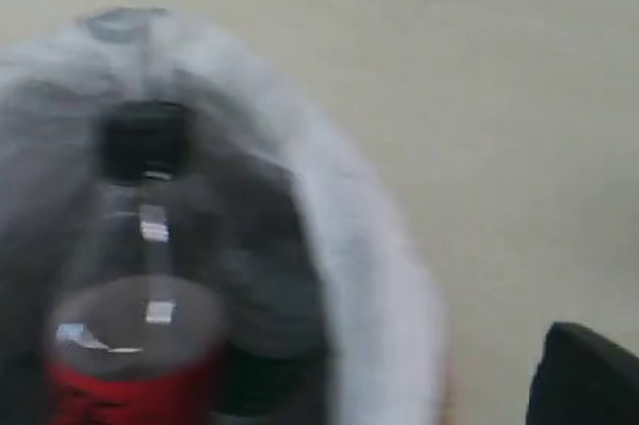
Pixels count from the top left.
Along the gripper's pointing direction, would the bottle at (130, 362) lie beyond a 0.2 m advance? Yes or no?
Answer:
No
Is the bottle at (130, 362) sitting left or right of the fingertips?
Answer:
The bottle at (130, 362)? left.
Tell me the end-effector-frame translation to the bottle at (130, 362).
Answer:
It's 0.032 m left, 0.078 m down and 0.121 m forward in the gripper's frame.
